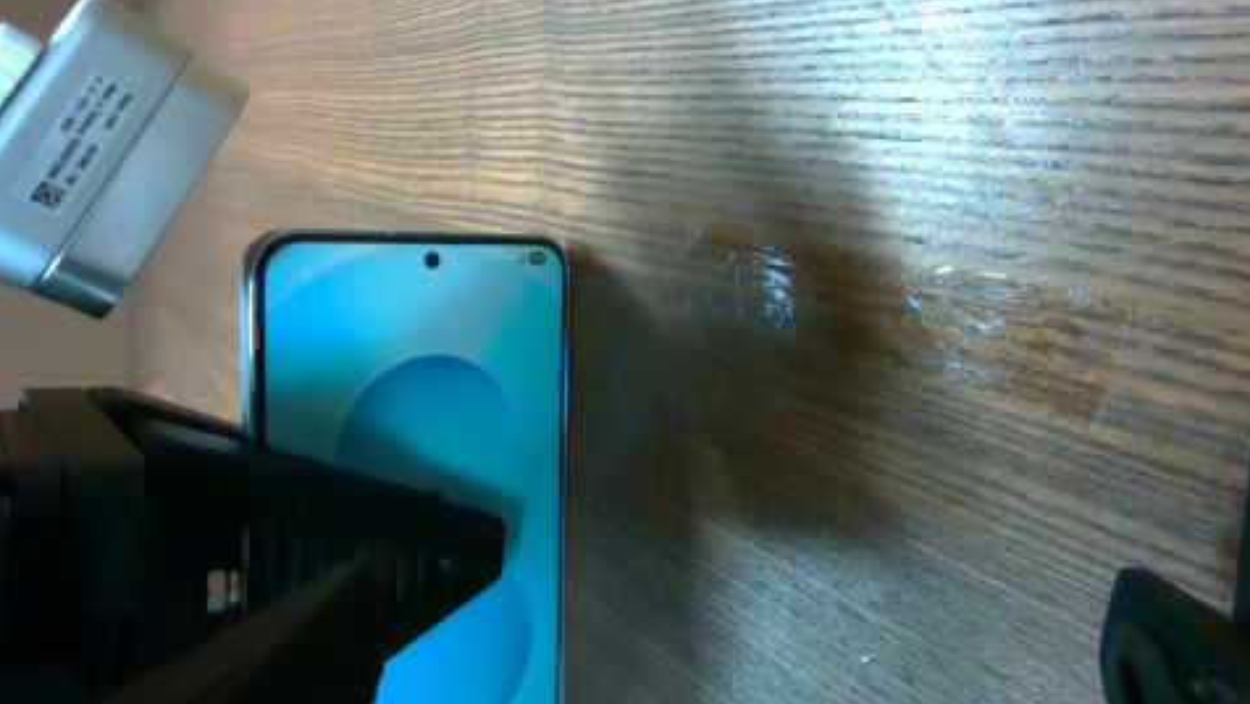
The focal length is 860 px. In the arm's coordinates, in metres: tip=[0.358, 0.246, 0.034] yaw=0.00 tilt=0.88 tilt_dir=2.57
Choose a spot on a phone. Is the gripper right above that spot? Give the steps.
Phone: pixel (405, 334)
Where the gripper would land: (969, 527)
Offset right in the picture ≈ -0.102 m
Offset up in the picture ≈ 0.026 m
Picture right, in the arm's axes = (cos(yaw), sin(yaw)) = (cos(0.00), sin(0.00)) = (1.000, 0.000)
Picture up, in the arm's axes = (-sin(yaw), cos(yaw)) = (0.000, 1.000)
Move = offset right × picture right + offset up × picture up = -0.102 × (1.000, 0.000) + 0.026 × (0.000, 1.000) = (-0.102, 0.026) m
New position = tip + move = (0.358, 0.246) + (-0.102, 0.026) = (0.256, 0.272) m
Distance to move = √((-0.102)² + 0.026²) = 0.105 m
Lined up (within 0.02 m)? 0.105 ≥ 0.02, so no
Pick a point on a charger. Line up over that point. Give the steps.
Charger: pixel (74, 127)
Where the gripper would land: (969, 527)
Offset right in the picture ≈ -0.074 m
Offset up in the picture ≈ 0.056 m
Picture right, in the arm's axes = (cos(yaw), sin(yaw)) = (cos(0.00), sin(0.00)) = (1.000, 0.000)
Picture up, in the arm's axes = (-sin(yaw), cos(yaw)) = (0.000, 1.000)
Move = offset right × picture right + offset up × picture up = -0.074 × (1.000, 0.000) + 0.056 × (0.000, 1.000) = (-0.074, 0.056) m
New position = tip + move = (0.358, 0.246) + (-0.074, 0.056) = (0.284, 0.302) m
Distance to move = √((-0.074)² + 0.056²) = 0.093 m
Lined up before moving (within 0.02 m)? 0.093 ≥ 0.02, so no
